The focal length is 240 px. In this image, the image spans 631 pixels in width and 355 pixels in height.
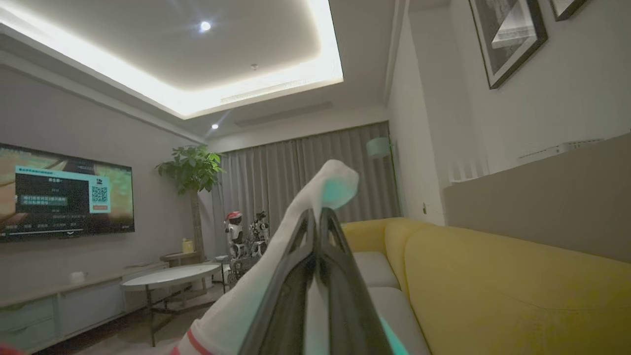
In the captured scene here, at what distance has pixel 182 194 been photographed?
3.476m

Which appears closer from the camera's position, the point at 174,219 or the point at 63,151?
the point at 63,151

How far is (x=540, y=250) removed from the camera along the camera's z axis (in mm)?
498

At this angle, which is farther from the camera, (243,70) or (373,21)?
(243,70)

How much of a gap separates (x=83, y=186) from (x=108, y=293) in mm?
997

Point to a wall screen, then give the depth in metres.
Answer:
(64, 197), 1.979 metres

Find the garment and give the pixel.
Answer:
(330, 185)

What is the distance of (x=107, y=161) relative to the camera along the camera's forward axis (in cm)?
250.3

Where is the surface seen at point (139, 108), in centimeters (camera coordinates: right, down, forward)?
(-215.2, -108.9, 290.6)

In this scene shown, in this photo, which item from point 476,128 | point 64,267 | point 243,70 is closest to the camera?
point 476,128

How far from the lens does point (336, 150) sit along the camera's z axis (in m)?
3.815

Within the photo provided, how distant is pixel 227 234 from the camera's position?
365.6cm

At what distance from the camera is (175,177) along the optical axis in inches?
129.32

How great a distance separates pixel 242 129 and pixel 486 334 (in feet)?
13.894

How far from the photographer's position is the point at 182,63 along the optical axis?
2565mm

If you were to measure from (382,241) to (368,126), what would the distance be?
192.6cm

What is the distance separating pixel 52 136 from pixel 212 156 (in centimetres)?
167.5

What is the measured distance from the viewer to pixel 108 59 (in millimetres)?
2341

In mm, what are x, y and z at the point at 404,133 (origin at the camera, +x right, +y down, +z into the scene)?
(916, -658, 2492)
